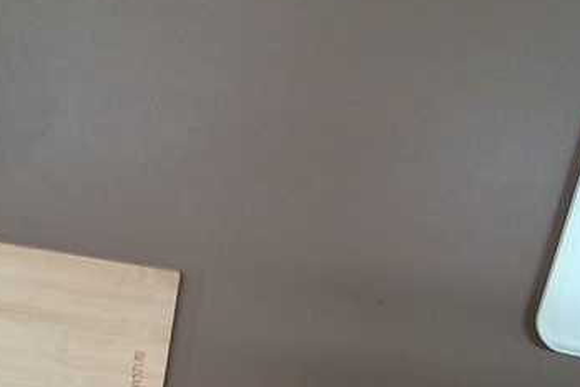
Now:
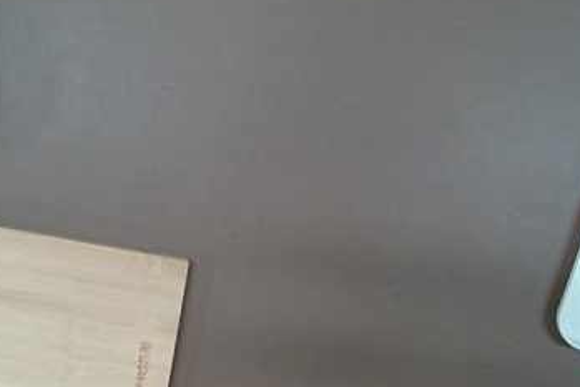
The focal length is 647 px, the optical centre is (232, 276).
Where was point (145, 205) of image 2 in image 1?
[137, 219]
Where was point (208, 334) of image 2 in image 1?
[200, 343]
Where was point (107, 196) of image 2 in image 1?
[100, 211]
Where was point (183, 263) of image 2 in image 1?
[175, 274]
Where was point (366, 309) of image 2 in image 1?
[352, 316]
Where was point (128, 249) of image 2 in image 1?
[122, 262]
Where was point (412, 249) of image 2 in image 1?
[395, 258]
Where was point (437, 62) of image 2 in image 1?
[414, 79]
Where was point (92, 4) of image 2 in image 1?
[84, 29]
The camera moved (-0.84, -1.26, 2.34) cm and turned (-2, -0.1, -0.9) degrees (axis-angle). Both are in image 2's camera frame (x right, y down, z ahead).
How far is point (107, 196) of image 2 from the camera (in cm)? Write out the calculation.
Same point in image 1: (100, 211)
Lens distortion: small
Corrected for the turn = (100, 211) rotated by (2, 0.1, 0.9) degrees = (102, 186)
Parallax in y = 186 - 196 = -10 px
Pixels from centre = 186 - 276 = -90 px
Depth = (focal length * move down - pixels from centre * move ahead) / parallax = (647 * (-1.26) - (-90) * 2.34) / (-10) = (-815.22 - (-210.6)) / (-10) = -604.62 / (-10) = 60.5 cm
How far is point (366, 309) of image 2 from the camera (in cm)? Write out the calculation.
Same point in image 1: (352, 316)
Lens distortion: small
Corrected for the turn = (352, 316) rotated by (2, 0.1, 0.9) degrees = (353, 295)
Parallax in y = 295 - 309 = -14 px
Pixels from centre = 295 - 276 = 19 px
Depth = (focal length * move down - pixels from centre * move ahead) / parallax = (647 * (-1.26) - 19 * 2.34) / (-14) = (-815.22 - 44.46) / (-14) = -859.68 / (-14) = 61.4 cm
